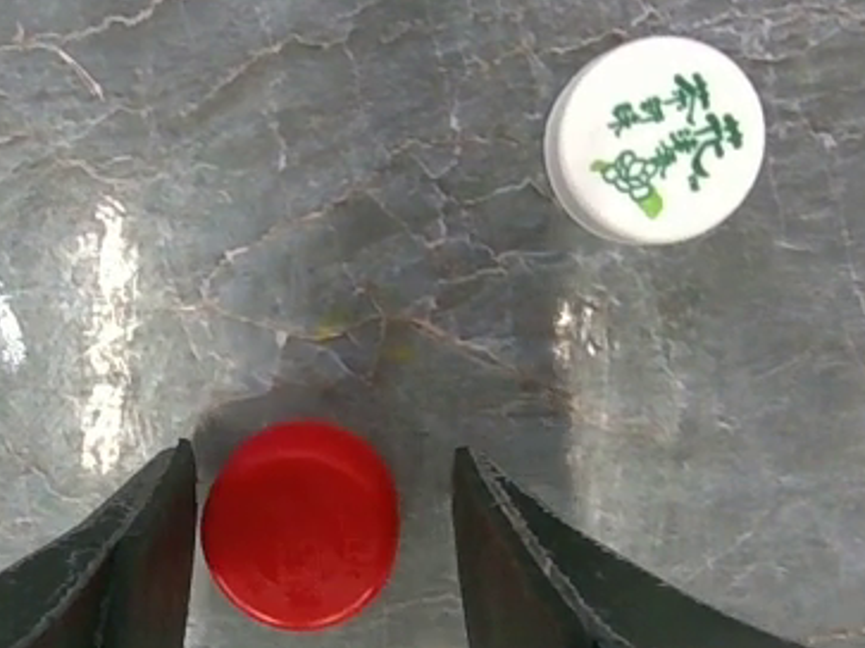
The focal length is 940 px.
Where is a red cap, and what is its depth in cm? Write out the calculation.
Location: (299, 525)
Edge pixels: (301, 422), (301, 630)
Apparent span = 630 − 422 = 208 px
Real span ≈ 3.2 cm
Depth = focal length × real span / apparent span = 940 × 3.2 / 208 = 14.5 cm
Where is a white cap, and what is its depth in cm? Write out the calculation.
Location: (658, 125)
Edge pixels: (546, 140), (763, 140)
Apparent span = 763 − 546 = 217 px
Real span ≈ 3.0 cm
Depth = focal length × real span / apparent span = 940 × 3.0 / 217 = 13.0 cm
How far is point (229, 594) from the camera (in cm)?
14.5
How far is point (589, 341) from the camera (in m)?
0.148
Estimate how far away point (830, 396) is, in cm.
14.6
